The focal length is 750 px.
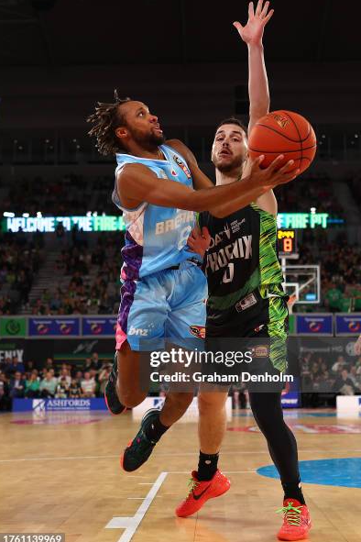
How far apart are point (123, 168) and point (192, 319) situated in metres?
1.11

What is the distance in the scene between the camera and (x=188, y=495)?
18.5 feet

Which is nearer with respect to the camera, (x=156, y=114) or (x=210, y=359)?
(x=210, y=359)

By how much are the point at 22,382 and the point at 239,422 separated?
8.62m

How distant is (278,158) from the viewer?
3.91 m

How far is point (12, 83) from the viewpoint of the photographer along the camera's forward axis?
35462mm

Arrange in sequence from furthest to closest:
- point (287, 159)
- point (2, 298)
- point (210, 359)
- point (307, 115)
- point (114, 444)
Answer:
point (307, 115)
point (2, 298)
point (114, 444)
point (210, 359)
point (287, 159)

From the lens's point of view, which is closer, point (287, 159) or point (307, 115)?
point (287, 159)

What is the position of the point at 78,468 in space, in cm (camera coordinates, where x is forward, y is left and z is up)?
(824, 112, -217)

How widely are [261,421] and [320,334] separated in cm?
1805

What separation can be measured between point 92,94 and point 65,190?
471 cm

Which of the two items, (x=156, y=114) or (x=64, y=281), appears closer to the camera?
(x=64, y=281)

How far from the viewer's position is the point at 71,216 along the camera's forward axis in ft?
110

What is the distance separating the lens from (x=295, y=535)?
4.31 m

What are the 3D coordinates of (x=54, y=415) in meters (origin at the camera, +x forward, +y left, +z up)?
(19.44, 3.27, -3.75)

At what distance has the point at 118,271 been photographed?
29.4 m

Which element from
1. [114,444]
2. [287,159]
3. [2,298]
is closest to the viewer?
[287,159]

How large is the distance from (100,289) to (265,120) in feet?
76.9

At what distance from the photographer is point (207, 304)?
17.1 ft

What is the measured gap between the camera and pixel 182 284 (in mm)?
5000

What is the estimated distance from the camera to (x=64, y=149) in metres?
37.6

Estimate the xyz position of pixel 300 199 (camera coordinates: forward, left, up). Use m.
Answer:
(34.39, -5.49, 3.28)

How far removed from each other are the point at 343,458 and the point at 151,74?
28.0 metres
